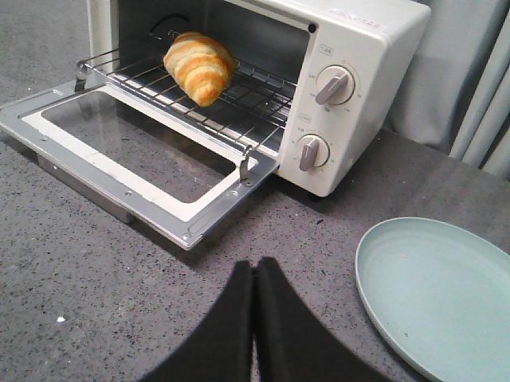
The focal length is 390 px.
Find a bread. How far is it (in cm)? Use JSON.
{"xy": [199, 63], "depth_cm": 43.5}
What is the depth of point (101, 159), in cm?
40.0
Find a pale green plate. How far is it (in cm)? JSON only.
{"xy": [433, 280], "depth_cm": 39.3}
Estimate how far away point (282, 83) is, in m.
0.562
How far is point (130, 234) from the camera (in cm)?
37.2
